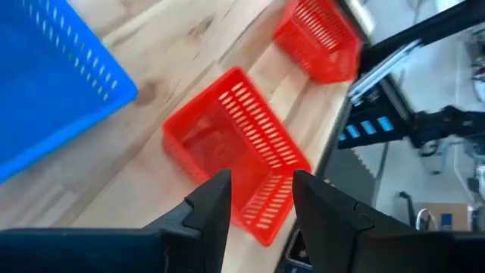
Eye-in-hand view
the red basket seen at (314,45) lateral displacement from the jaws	Right by 95 millimeters
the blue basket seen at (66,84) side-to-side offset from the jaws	Left by 168 millimeters
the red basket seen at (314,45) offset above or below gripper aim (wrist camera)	Up by 62 millimeters
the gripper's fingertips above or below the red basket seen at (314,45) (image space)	Below
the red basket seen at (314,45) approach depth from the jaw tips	302 millimeters
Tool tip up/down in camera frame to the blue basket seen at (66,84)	Up
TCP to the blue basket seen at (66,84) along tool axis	120 millimeters
